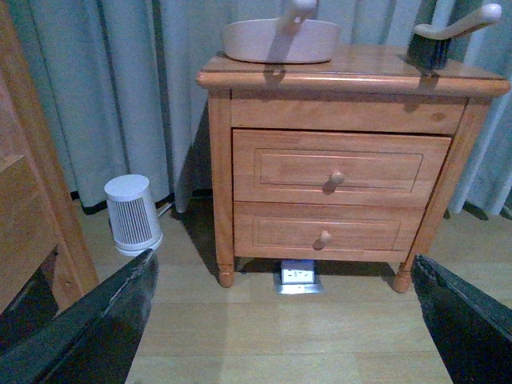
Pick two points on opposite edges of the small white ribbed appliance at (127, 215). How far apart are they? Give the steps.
Actual span ≈ 11.6 cm
Opposite edges: (109, 220), (156, 209)
Span in the image = √((156 − 109)² + (220 − 209)²) = 48 px
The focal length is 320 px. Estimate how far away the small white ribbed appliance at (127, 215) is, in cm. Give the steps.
Depth = focal length × actual span / span in the image = 320 × 11.6 / 48 = 77.3 cm
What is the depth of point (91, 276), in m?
0.64
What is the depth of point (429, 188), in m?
0.61
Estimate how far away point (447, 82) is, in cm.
49.1
